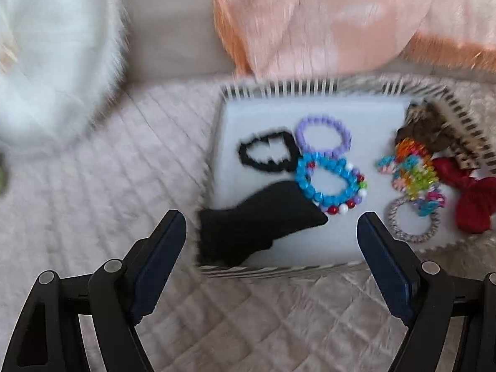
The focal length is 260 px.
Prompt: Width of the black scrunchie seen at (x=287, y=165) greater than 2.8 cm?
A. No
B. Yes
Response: B

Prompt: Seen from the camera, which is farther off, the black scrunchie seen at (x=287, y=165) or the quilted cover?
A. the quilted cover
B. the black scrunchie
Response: B

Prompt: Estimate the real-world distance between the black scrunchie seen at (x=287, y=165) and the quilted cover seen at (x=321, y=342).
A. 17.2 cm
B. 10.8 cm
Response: A

